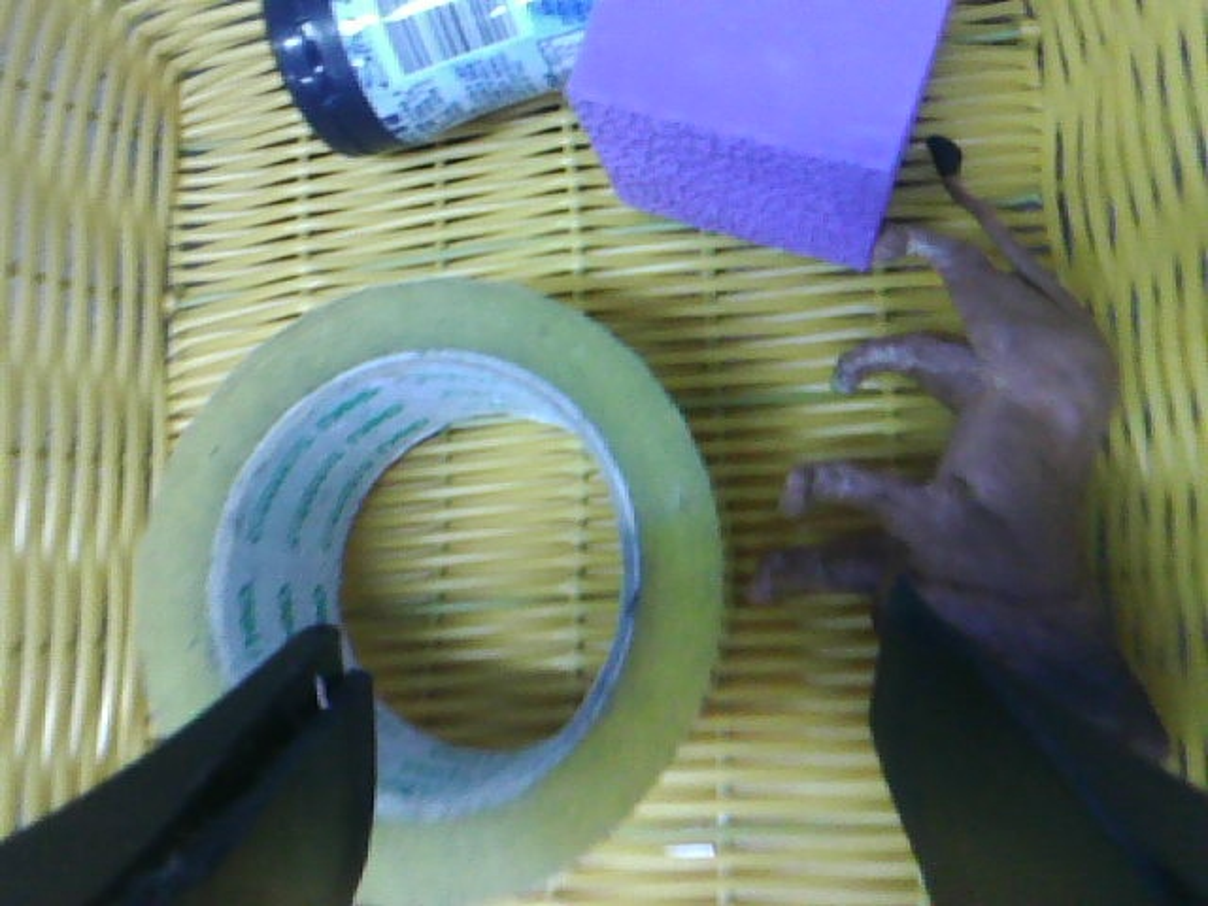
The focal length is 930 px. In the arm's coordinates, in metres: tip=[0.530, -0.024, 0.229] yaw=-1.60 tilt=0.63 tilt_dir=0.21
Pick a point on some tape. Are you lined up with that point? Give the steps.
Tape: at (270, 476)
Going straight down, the gripper lands at: (664, 680)
Error right in the picture ≈ -0.077 m
Error up in the picture ≈ 0.040 m
Picture right, in the arm's axes = (cos(yaw), sin(yaw)) = (cos(-1.60), sin(-1.60)) = (-0.029, -1.000)
Picture up, in the arm's axes = (-sin(yaw), cos(yaw)) = (1.000, -0.029)
Move = error right · picture right + error up · picture up = -0.077 · (-0.029, -1.000) + 0.040 · (1.000, -0.029) = (0.042, 0.076) m
Goal = tip + move = (0.530, -0.024) + (0.042, 0.076) = (0.572, 0.052) m
Length of the move = √(0.042² + 0.076²) = 0.087 m
Lined up (within 0.02 m)? 0.087 ≥ 0.02, so no
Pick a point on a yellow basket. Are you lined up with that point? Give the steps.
Yellow basket: at (178, 218)
Going straight down, the gripper lands at: (664, 680)
Error right in the picture ≈ -0.132 m
Error up in the picture ≈ 0.120 m
Picture right, in the arm's axes = (cos(yaw), sin(yaw)) = (cos(-1.60), sin(-1.60)) = (-0.029, -1.000)
Picture up, in the arm's axes = (-sin(yaw), cos(yaw)) = (1.000, -0.029)
Move = error right · picture right + error up · picture up = -0.132 · (-0.029, -1.000) + 0.120 · (1.000, -0.029) = (0.124, 0.129) m
Goal = tip + move = (0.530, -0.024) + (0.124, 0.129) = (0.654, 0.105) m
Length of the move = √(0.124² + 0.129²) = 0.179 m
Lined up (within 0.02 m)? 0.179 ≥ 0.02, so no
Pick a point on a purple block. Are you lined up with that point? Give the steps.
Purple block: at (752, 121)
Going straight down, the gripper lands at: (664, 680)
Error right in the picture ≈ 0.020 m
Error up in the picture ≈ 0.095 m
Picture right, in the arm's axes = (cos(yaw), sin(yaw)) = (cos(-1.60), sin(-1.60)) = (-0.029, -1.000)
Picture up, in the arm's axes = (-sin(yaw), cos(yaw)) = (1.000, -0.029)
Move = error right · picture right + error up · picture up = 0.020 · (-0.029, -1.000) + 0.095 · (1.000, -0.029) = (0.094, -0.023) m
Goal = tip + move = (0.530, -0.024) + (0.094, -0.023) = (0.624, -0.047) m
Length of the move = √(0.094² + (-0.023)²) = 0.097 m
Lined up (within 0.02 m)? 0.097 ≥ 0.02, so no
